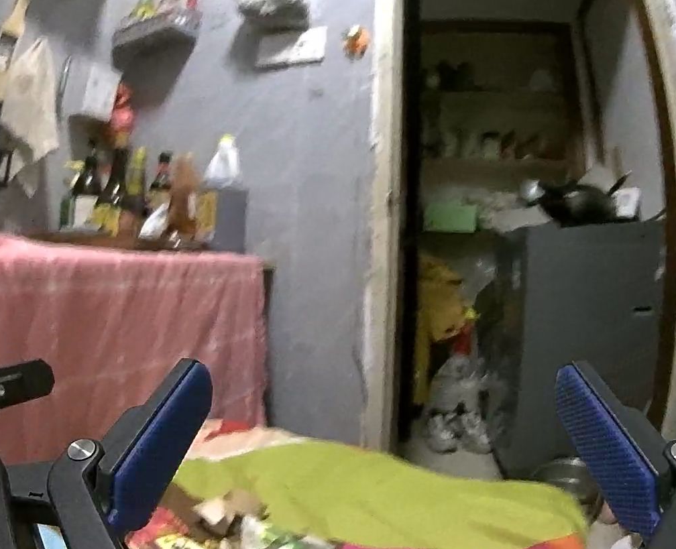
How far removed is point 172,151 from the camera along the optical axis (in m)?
0.964

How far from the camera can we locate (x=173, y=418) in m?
0.095

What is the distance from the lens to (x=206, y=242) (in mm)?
741

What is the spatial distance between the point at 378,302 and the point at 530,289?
0.506m

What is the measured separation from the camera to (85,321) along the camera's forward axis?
1.308 ft

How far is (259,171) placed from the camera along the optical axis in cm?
89.5

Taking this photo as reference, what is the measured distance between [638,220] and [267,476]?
4.304 feet

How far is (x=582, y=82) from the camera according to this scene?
65.68 inches

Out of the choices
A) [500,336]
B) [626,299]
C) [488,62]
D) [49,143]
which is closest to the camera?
[49,143]

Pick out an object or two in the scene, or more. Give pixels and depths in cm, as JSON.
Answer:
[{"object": "doorway", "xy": [516, 198], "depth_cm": 191.5}]

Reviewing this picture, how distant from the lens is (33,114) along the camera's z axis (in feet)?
2.211

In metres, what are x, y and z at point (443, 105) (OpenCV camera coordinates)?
(0.549, -0.891, 1.999)

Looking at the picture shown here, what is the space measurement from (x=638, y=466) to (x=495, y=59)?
2354 millimetres

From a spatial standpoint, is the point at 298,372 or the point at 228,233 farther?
the point at 298,372

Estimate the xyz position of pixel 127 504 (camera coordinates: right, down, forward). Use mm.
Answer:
(-45, 49, 69)

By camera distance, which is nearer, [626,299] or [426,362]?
[626,299]

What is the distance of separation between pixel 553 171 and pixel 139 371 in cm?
202.0

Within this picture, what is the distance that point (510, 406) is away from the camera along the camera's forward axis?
116.3 centimetres
